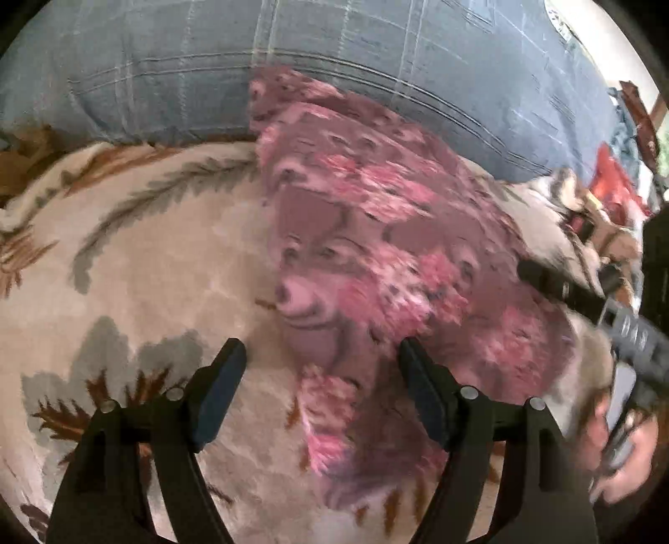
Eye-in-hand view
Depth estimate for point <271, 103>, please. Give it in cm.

20.3 cm

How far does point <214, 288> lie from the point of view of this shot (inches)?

5.0 in

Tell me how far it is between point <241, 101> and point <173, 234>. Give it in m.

0.172 m

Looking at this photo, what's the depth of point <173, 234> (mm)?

138 mm

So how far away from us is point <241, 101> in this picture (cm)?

21.2 cm

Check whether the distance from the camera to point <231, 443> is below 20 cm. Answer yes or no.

yes

